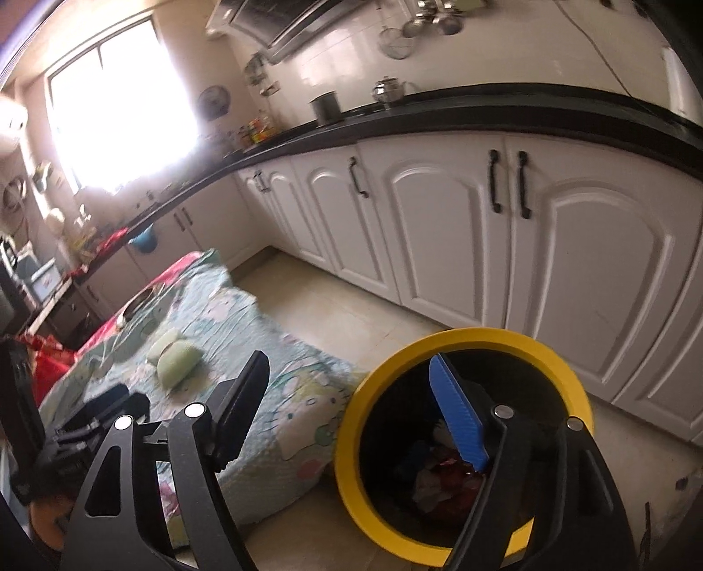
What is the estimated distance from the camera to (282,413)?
245 mm

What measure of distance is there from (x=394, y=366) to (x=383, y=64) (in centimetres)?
124.7

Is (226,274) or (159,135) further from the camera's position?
(159,135)

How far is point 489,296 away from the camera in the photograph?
611mm

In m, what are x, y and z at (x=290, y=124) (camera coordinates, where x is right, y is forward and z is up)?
(-0.435, 1.689, 1.201)

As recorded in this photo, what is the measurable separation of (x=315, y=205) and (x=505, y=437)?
101.7cm

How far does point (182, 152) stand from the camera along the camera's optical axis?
1631 mm

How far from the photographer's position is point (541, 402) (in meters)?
0.240

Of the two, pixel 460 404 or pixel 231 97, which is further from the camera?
pixel 231 97

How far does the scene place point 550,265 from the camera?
1.379ft

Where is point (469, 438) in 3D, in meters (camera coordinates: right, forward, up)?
(0.039, 0.072, -0.049)

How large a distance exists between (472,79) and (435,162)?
1.990 ft

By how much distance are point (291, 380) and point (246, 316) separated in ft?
0.509

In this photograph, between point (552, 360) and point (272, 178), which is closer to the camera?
point (552, 360)

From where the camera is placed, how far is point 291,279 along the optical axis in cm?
156.0

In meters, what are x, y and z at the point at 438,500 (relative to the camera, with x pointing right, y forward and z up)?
(0.142, 0.316, -0.339)

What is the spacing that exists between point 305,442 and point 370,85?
1.390 meters

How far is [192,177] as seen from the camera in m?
1.735

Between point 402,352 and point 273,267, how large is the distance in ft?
5.053

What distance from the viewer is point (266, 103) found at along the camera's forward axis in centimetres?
169.8

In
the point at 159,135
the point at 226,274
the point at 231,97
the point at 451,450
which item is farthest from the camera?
the point at 231,97

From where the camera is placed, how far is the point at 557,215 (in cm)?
35.4

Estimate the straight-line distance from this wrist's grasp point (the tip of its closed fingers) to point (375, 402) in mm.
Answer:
191

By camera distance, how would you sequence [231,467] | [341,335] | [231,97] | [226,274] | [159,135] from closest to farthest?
[231,467] → [226,274] → [341,335] → [159,135] → [231,97]

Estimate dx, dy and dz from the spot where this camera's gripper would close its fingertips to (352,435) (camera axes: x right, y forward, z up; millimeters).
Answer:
(2, 127, -120)

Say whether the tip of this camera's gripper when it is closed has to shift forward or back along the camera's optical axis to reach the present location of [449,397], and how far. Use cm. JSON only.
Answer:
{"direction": "back", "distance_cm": 3.7}

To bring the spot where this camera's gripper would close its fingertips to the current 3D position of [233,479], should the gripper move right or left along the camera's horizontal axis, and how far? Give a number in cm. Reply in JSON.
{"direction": "left", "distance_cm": 11.4}
